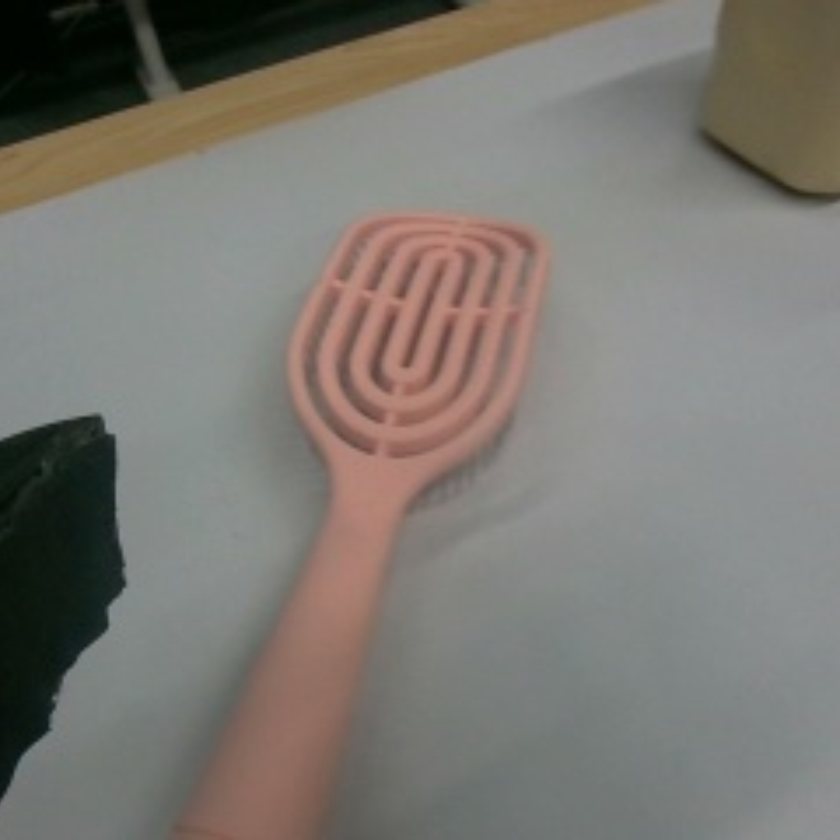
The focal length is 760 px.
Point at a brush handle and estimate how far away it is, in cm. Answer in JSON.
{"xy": [264, 796], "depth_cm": 15.5}
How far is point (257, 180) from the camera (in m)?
0.34
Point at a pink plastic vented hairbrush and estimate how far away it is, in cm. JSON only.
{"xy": [411, 341], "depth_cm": 23.5}
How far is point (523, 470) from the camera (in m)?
0.24
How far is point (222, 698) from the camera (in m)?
0.20
